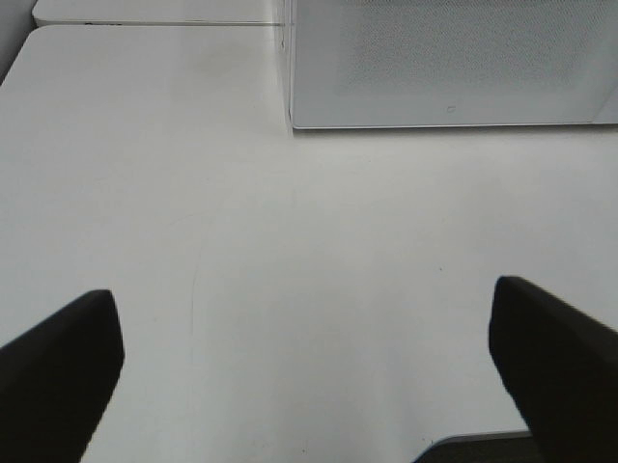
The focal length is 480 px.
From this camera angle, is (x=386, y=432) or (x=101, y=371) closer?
(x=101, y=371)

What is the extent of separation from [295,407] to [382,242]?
170 mm

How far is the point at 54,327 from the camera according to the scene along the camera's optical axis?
9.7 centimetres

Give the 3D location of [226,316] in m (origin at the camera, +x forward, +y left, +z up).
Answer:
(0.390, 0.066, -0.087)

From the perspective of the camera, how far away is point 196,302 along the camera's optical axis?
39.7cm

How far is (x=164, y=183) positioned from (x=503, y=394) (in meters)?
0.357

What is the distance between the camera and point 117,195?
1.544 ft

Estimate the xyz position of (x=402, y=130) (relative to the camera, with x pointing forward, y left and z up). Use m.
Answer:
(0.554, -0.110, 0.093)

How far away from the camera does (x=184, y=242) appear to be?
0.437m

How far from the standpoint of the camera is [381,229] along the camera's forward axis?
456 millimetres

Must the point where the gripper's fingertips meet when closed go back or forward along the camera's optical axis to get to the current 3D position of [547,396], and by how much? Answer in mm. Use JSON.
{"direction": "back", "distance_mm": 22}

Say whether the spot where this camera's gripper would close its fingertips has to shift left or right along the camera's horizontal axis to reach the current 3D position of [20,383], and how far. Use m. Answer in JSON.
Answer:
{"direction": "left", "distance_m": 0.049}

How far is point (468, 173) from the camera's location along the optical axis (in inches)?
20.17

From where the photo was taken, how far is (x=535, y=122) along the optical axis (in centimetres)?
55.2

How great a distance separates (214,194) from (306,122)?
0.429ft

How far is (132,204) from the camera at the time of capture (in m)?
0.463

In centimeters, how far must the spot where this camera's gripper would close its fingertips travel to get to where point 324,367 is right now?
26.1

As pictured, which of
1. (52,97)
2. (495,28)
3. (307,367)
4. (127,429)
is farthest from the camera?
(52,97)

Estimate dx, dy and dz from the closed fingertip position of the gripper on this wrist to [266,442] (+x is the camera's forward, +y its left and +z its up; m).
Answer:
(0.209, 0.028, -0.128)

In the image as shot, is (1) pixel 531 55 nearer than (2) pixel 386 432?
No

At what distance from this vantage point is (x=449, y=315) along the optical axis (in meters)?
0.400

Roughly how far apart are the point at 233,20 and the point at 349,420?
22.71 inches

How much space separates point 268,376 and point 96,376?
26.7 centimetres

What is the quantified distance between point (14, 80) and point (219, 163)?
0.294 m

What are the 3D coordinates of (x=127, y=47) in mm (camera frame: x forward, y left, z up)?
(643, 240, 218)

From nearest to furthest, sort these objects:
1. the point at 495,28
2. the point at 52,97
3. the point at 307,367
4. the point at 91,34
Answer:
the point at 307,367 → the point at 495,28 → the point at 52,97 → the point at 91,34
